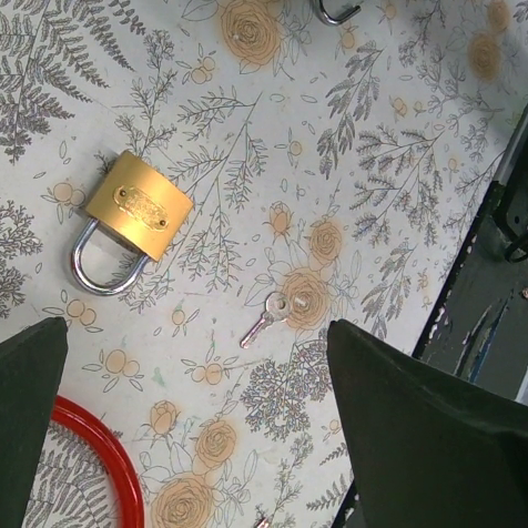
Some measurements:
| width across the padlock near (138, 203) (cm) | 5 |
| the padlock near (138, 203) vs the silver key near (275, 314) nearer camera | padlock |
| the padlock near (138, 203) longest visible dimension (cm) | 7 |
